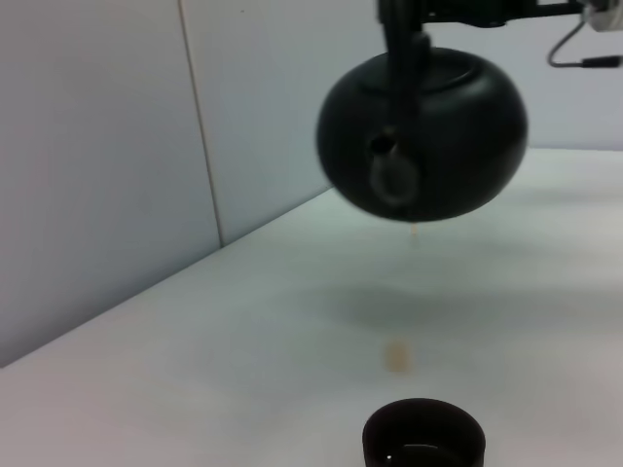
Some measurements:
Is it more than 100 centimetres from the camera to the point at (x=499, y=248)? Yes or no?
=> no
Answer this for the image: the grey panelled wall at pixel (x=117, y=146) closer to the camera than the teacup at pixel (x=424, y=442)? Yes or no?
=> no
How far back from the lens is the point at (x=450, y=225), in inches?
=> 21.9 inches
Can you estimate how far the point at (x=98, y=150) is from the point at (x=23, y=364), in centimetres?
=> 16.4 centimetres
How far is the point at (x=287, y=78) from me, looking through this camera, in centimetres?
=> 62.2 centimetres
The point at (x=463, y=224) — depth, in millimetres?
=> 555 millimetres
